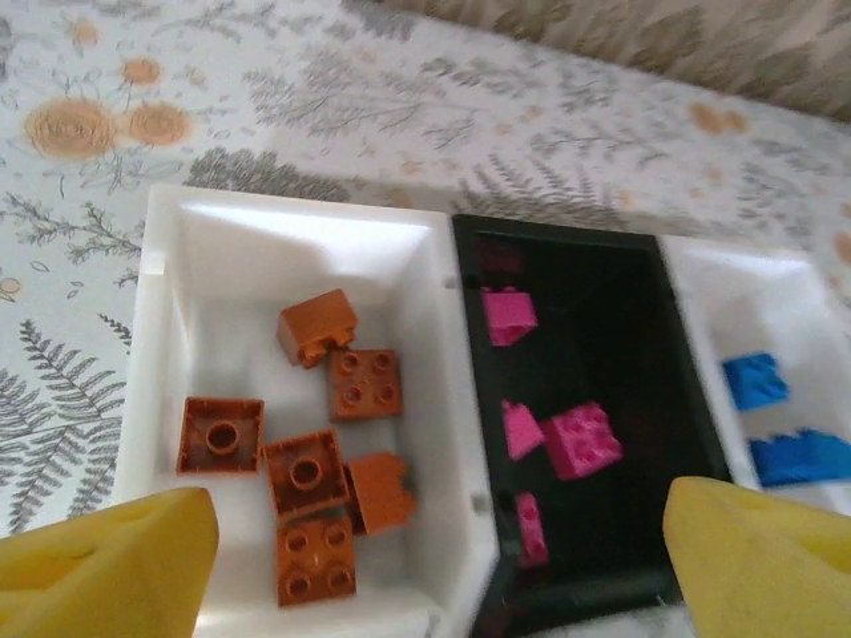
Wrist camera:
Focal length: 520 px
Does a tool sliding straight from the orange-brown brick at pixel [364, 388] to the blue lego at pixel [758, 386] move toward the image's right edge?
yes

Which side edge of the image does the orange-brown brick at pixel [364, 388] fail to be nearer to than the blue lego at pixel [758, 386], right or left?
right

